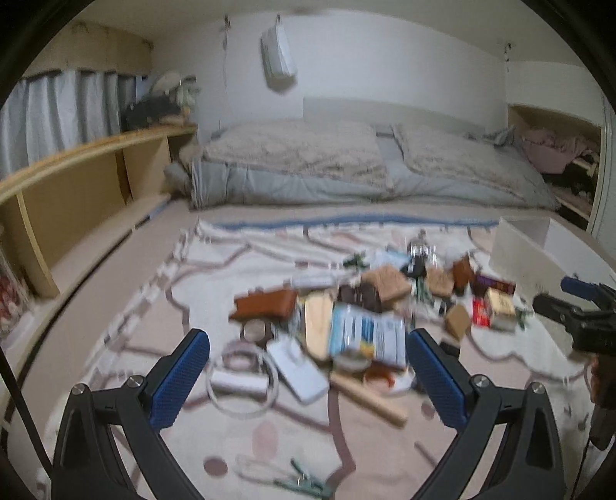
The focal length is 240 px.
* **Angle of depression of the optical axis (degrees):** 31°
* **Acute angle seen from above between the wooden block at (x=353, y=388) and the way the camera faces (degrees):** 48°
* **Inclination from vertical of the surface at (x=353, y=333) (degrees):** 78°
